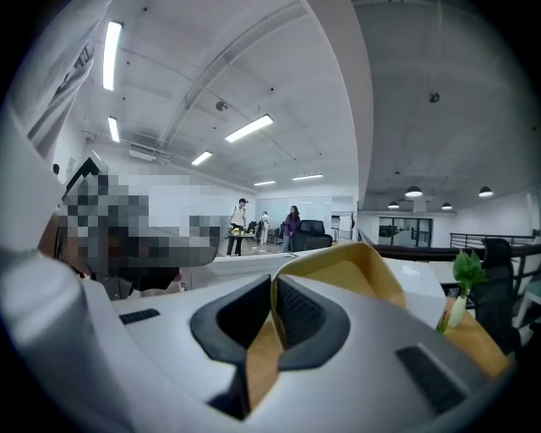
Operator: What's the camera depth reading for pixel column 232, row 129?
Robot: 3.06 m from the camera.
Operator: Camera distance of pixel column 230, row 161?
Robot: Roughly 4.95 m.
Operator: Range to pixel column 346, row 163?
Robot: Roughly 4.27 m.
